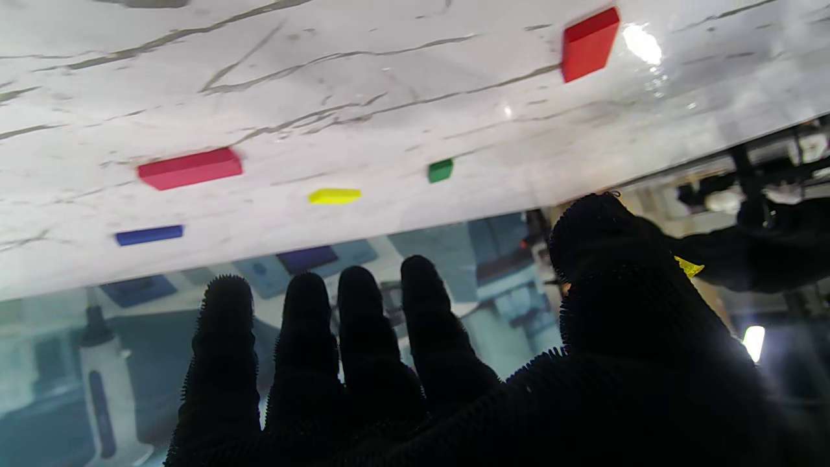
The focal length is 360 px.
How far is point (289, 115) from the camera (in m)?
0.15
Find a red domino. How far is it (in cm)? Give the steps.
Pixel: (191, 169)
Edge pixels: (142, 179), (239, 159)
Apparent size = √((239 - 142)² + (179 - 159)²) = 99 px
Real size ≈ 4.5 cm
Depth = focal length · real size / apparent size = 360 · 4.5 / 99 = 16.4 cm
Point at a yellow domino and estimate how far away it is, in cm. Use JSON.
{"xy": [329, 195], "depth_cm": 28.5}
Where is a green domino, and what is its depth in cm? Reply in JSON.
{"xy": [436, 177], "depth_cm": 31.0}
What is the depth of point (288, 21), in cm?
9.7
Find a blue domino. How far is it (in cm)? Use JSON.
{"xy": [168, 232], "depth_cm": 26.8}
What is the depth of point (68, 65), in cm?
9.1
